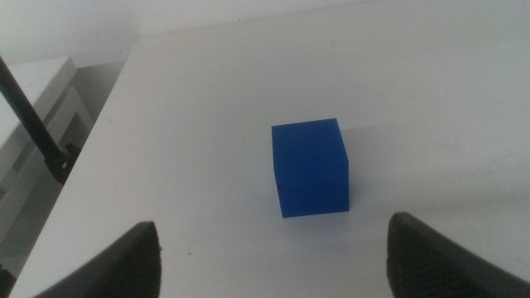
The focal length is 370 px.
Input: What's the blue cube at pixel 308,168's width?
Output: I'd estimate 2 in.
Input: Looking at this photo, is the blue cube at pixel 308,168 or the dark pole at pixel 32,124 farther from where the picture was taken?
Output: Farther: the dark pole
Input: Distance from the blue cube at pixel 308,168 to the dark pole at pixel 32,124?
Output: My estimate is 14 in.
